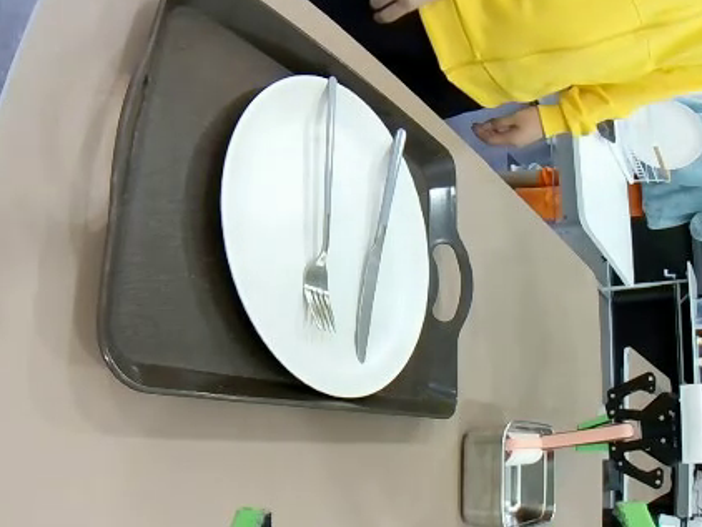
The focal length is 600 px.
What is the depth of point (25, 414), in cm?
25.5
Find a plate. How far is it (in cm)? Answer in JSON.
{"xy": [278, 228], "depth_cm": 41.0}
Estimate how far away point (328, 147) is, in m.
0.45
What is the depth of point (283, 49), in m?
0.42
